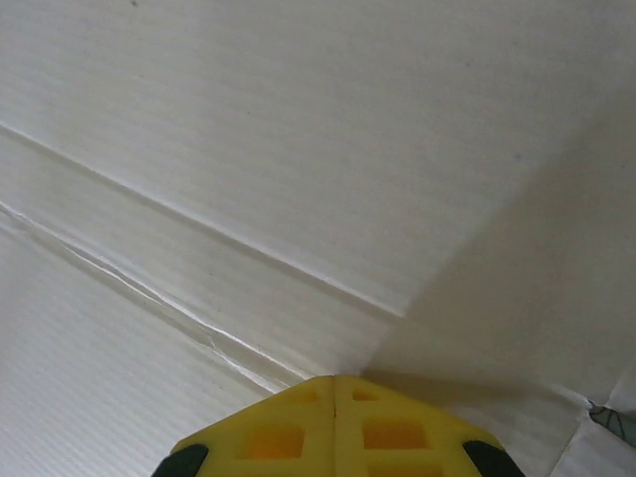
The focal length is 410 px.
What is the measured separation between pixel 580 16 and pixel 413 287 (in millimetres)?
56

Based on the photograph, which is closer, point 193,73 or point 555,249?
point 555,249

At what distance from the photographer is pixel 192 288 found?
0.367 ft

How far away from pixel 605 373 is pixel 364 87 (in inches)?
2.79

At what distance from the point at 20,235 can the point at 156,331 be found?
0.06 metres

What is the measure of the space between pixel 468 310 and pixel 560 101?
0.137 feet

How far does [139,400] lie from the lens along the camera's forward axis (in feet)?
0.42

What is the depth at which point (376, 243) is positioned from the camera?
0.09m

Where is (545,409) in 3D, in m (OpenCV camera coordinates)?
(0.044, 0.033, 0.078)

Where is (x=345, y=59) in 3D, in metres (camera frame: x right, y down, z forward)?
(0.006, -0.037, 0.084)

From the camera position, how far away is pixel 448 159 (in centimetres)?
7.9

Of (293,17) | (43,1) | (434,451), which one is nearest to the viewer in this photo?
(434,451)

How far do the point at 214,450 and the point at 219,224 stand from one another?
56mm

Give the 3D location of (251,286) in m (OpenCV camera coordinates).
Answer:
(-0.016, 0.012, 0.103)

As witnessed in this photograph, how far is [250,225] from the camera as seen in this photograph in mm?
101

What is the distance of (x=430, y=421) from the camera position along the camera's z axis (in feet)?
0.23

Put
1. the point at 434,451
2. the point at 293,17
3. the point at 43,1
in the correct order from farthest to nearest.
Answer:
the point at 43,1 → the point at 293,17 → the point at 434,451

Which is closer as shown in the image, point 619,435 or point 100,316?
point 619,435

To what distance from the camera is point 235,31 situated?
0.309 feet

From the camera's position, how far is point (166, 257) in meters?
0.11

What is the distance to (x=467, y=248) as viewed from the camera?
0.262 feet

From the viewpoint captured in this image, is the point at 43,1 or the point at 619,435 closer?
the point at 619,435

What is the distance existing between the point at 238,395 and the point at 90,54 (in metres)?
0.10
